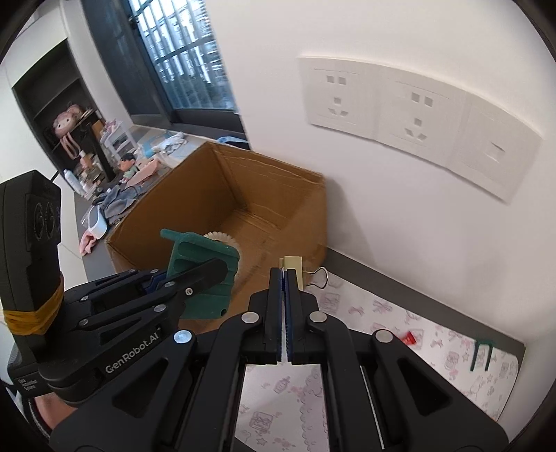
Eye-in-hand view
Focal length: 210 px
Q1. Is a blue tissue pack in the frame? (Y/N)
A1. N

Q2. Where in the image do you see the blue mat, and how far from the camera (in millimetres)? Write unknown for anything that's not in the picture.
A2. unknown

